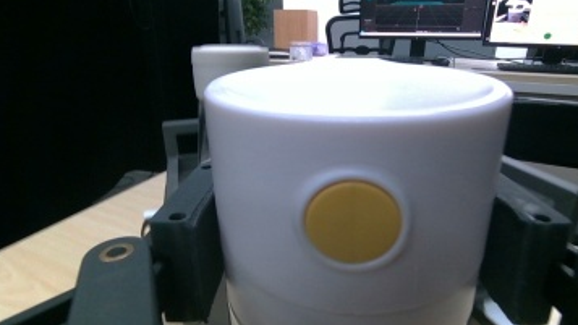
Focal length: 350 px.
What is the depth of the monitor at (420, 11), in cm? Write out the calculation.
Physical size: about 59.6 cm
Edge pixels: (361, 11), (483, 11)
Size in pixels = 483 - 361 = 122 px
Depth = focal length * physical size / size in pixels = 350 * 59.6 / 122 = 171.0 cm
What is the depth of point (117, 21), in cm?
152.5
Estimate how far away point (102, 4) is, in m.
1.44
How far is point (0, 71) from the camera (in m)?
1.13
